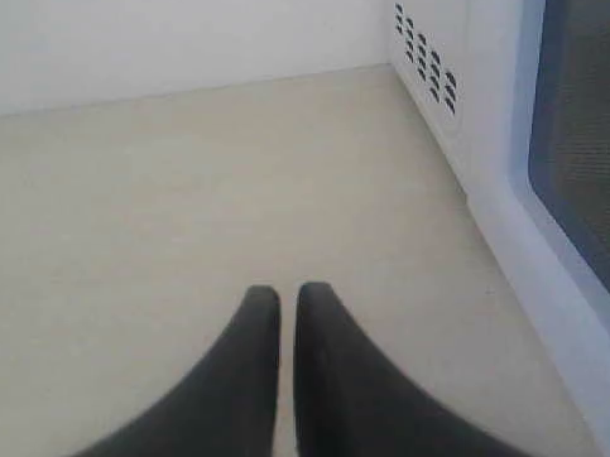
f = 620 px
Query: Which one's further back, the spot at pixel (428, 27) or the spot at pixel (455, 429)?
Result: the spot at pixel (428, 27)
Query: how far the spot at pixel (65, 452) from the spot at pixel (59, 90)
Result: roughly 40.4 cm
Query: If you measured straight from the spot at pixel (455, 429) to the spot at pixel (413, 415) with a ruler, what would you get?
Result: roughly 0.5 cm
Query: Between the spot at pixel (97, 344) and the spot at pixel (233, 280), what's the distance?
Result: roughly 8.8 cm
